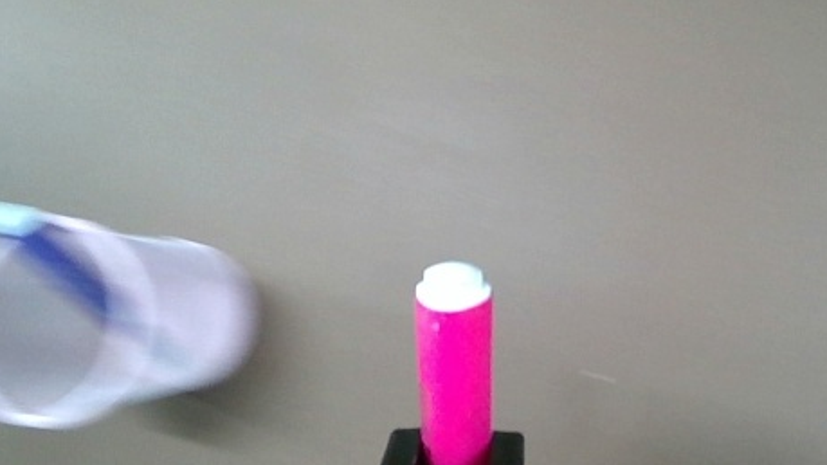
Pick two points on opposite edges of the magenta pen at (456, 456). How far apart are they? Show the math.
Physical span ≈ 1.3 cm
Edges: (426, 456), (489, 456)
Span in the image = 489 - 426 = 63 px
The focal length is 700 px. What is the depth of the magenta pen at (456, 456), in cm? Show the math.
Distance = focal length × physical span / span in the image = 700 × 1.3 / 63 = 14.4 cm
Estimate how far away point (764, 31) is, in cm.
35.4
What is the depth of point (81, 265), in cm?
30.7
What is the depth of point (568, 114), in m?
0.365
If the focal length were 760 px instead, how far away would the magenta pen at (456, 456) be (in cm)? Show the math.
Distance = focal length × physical span / span in the image = 760 × 1.3 / 63 = 15.7 cm
